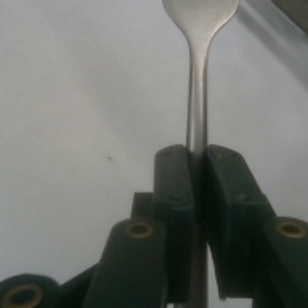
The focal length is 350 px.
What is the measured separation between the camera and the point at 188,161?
88mm

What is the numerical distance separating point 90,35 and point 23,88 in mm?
52

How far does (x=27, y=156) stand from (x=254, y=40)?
148mm

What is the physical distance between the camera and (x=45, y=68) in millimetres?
213

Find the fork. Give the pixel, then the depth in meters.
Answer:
(198,5), 0.087 meters

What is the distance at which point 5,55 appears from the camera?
218mm

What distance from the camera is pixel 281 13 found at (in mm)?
207

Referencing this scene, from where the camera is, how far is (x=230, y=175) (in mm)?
79

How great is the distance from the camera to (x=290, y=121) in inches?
7.46

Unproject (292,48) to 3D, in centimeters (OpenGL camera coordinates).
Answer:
(8.2, 6.2, -20.1)

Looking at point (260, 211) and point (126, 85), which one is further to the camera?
point (126, 85)

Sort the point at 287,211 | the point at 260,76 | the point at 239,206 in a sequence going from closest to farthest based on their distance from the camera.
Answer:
the point at 239,206
the point at 287,211
the point at 260,76

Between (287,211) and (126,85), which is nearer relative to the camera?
(287,211)

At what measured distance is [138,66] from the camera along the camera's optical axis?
20.7 cm

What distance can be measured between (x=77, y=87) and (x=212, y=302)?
5.47 inches

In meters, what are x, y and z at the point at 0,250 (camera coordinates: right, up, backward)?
(-0.080, -0.051, -0.186)

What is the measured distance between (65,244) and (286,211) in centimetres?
11.6

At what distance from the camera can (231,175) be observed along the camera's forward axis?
0.079 m
